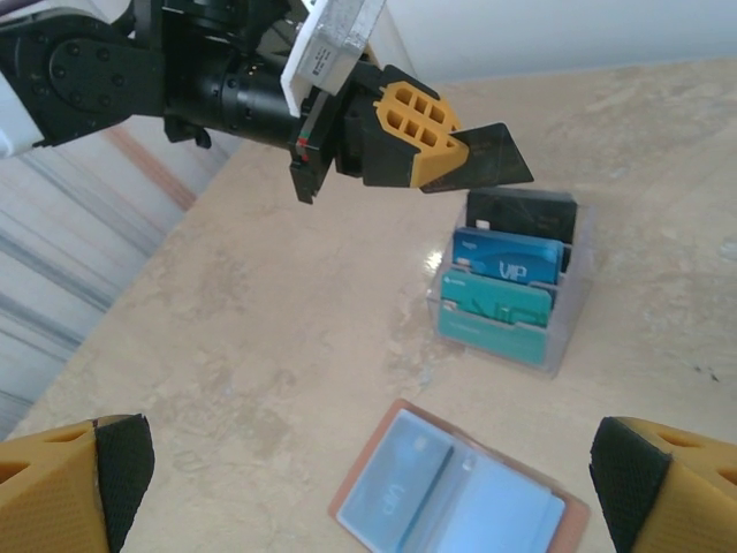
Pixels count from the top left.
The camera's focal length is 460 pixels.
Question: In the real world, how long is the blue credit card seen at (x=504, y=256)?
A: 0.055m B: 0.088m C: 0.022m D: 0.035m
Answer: B

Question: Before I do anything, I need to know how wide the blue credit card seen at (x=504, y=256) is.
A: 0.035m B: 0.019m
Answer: A

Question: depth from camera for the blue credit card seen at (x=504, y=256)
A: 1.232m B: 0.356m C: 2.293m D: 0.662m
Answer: B

